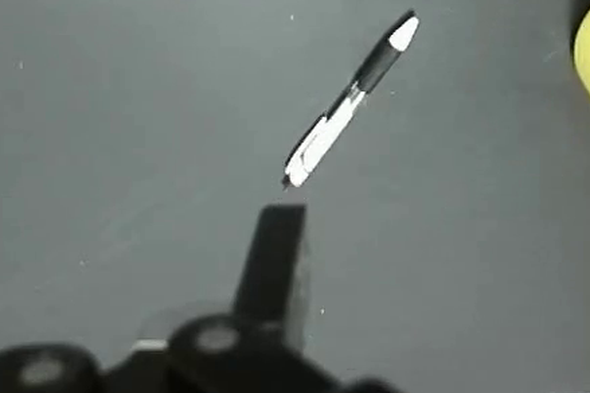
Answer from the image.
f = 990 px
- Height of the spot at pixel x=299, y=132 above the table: 0.000 meters
